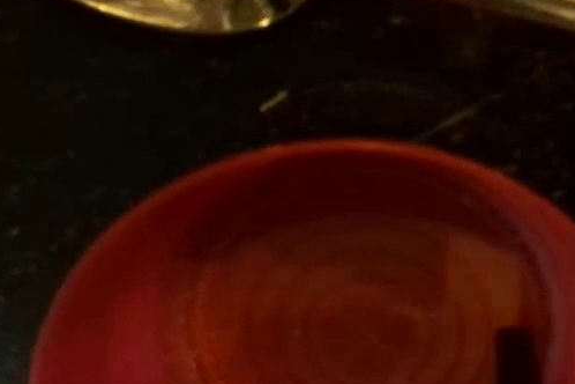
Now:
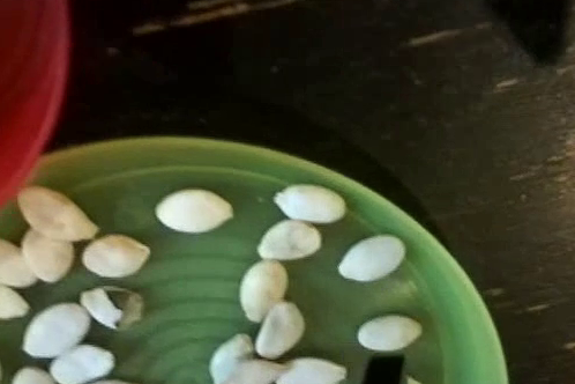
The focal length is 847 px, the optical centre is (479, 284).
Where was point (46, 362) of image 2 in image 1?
out of view
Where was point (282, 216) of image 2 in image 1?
out of view
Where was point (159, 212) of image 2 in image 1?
out of view
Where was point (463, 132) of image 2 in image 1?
out of view
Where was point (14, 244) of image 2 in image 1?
out of view
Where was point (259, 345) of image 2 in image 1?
out of view
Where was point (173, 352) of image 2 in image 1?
out of view
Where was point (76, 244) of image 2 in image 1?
out of view
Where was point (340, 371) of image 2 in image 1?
out of view
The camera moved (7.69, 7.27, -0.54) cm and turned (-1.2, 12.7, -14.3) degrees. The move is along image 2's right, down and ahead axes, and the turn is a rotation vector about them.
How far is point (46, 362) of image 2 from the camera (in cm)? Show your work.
Same point in image 1: out of view, so can't triangulate
Depth ≈ 25.7 cm
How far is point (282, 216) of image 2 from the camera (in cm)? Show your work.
Same point in image 1: out of view, so can't triangulate
Depth ≈ 24.5 cm
